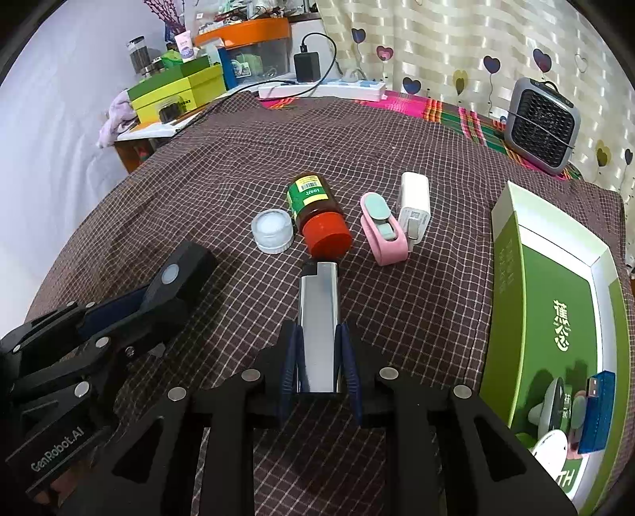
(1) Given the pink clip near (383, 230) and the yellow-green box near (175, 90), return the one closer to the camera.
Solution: pink clip
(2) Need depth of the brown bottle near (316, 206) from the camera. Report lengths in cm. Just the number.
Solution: 14.4
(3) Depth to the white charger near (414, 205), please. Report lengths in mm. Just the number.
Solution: 136
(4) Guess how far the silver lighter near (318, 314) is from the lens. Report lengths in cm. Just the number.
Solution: 12.1
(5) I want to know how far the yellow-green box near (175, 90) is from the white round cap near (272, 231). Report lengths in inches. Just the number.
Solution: 23.7
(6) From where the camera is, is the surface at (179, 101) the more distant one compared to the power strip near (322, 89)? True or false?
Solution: True
